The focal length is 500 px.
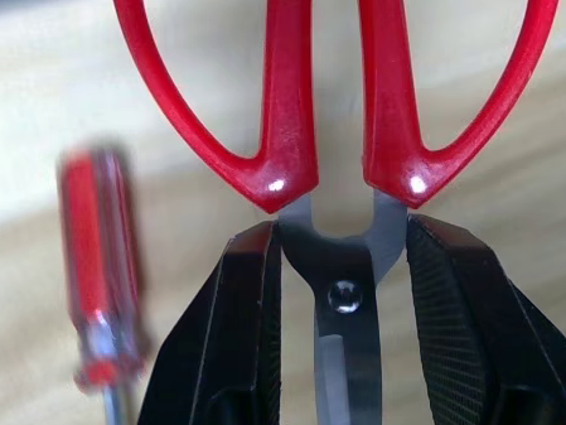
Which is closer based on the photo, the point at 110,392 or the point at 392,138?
the point at 392,138

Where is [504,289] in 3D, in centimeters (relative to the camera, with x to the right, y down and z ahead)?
(3.2, 1.1, 7.0)

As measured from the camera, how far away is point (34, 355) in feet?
0.606

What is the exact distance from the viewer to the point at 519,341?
0.064m

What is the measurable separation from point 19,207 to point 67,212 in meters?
0.024

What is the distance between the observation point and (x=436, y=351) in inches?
3.17

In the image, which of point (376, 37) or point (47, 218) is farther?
point (47, 218)

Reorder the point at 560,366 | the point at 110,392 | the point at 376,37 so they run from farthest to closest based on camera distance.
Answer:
1. the point at 110,392
2. the point at 376,37
3. the point at 560,366

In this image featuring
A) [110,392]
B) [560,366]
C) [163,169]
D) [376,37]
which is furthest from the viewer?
[163,169]

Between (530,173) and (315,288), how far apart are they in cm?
16.5

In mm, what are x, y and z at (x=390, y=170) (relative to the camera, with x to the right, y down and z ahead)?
(20, -8, 92)

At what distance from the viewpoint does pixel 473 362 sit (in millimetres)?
65

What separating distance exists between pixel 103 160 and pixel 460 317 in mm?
170

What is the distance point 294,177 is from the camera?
0.093m

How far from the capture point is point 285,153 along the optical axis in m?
0.092

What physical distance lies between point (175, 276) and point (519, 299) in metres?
0.148

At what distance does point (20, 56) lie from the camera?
0.760 ft

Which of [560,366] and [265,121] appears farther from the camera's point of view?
[265,121]

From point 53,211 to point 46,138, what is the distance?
35 millimetres

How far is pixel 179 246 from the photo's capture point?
0.657 feet

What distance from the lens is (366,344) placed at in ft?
0.313

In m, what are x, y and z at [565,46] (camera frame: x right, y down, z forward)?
(0.146, -0.086, 0.247)
